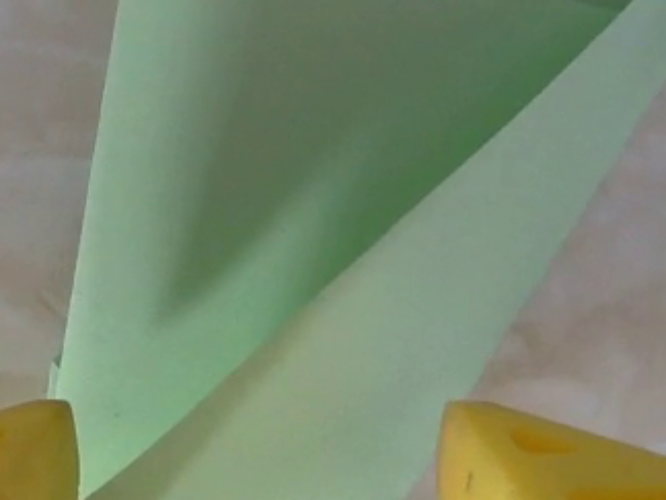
Query: vertical distance from gripper axis to the paper near (352, 149) (gripper frame) in cm?
Result: Up by 2.5 centimeters
Query: The gripper needs to line up with the paper near (352, 149); what side-to-side move does that take in cm?
Result: Right by 1.2 centimeters
Query: Along the gripper's pointing direction, would the paper near (352, 149) lie beyond a 1 centimeter advance?
Result: Yes
